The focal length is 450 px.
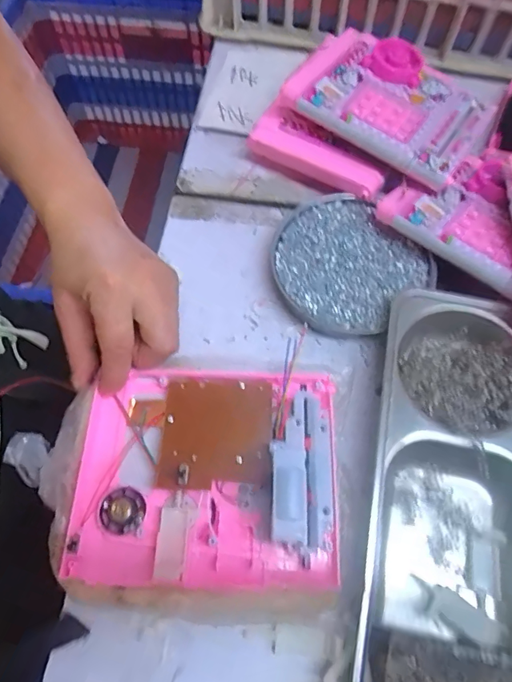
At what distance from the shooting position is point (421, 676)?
0.742ft

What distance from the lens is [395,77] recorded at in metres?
0.409

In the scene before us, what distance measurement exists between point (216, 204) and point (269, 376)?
7.87 inches

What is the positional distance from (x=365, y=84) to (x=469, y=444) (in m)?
0.316

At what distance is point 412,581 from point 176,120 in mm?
1286

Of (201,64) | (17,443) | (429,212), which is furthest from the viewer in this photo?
(201,64)

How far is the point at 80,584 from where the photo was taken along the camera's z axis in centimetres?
26.3

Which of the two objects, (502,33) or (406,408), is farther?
(502,33)

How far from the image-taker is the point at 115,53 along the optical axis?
1.132 m

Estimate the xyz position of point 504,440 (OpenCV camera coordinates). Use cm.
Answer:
(16.9, 6.8, 30.8)

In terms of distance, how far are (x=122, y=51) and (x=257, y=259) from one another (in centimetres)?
103.1

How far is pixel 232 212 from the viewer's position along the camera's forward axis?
427 millimetres

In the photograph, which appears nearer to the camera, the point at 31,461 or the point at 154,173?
the point at 31,461

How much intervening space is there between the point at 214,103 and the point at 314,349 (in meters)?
0.291

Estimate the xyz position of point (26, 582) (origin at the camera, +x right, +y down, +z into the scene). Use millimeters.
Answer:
(-193, 203, 379)

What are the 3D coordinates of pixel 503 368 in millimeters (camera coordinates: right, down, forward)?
(184, 20, 336)

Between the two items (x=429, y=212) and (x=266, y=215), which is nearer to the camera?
(x=429, y=212)

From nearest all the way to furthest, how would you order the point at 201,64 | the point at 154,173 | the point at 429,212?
the point at 429,212
the point at 201,64
the point at 154,173

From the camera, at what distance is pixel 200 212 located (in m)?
0.431

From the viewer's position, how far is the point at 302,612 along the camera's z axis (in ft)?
0.875

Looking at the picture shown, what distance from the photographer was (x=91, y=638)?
0.280 metres

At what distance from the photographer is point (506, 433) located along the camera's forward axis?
0.310 metres

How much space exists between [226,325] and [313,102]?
0.206 metres
